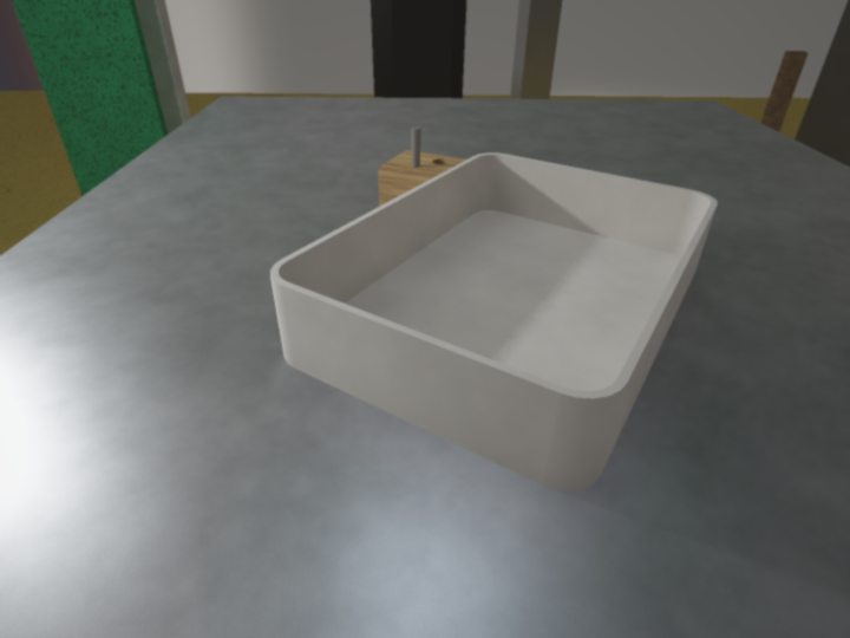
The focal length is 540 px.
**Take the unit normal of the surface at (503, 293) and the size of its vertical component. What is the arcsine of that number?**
about 90°

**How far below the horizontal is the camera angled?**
about 34°

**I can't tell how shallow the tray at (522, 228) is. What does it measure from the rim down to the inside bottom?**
about 63 mm

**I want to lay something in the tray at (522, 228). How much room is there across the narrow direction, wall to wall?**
about 227 mm

